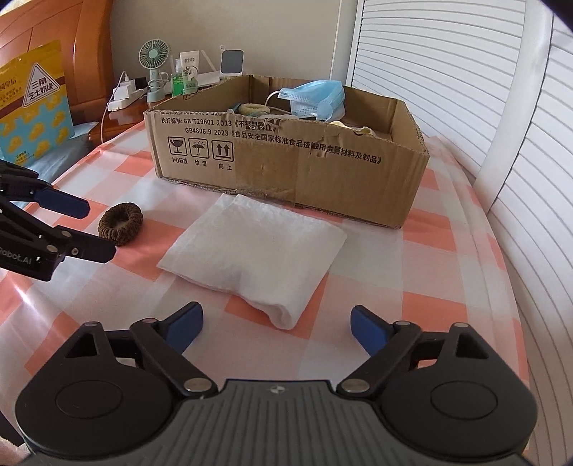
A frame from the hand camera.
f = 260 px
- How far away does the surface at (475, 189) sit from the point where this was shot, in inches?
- Around 12.6 in.
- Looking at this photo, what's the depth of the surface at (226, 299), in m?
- About 0.167 m from the camera.
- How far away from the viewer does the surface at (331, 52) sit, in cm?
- Roughly 80.0 cm from the viewpoint.
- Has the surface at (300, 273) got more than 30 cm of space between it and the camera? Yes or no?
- no
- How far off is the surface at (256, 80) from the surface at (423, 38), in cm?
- The distance is about 41.5 cm.
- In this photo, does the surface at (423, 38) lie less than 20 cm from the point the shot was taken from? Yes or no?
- no
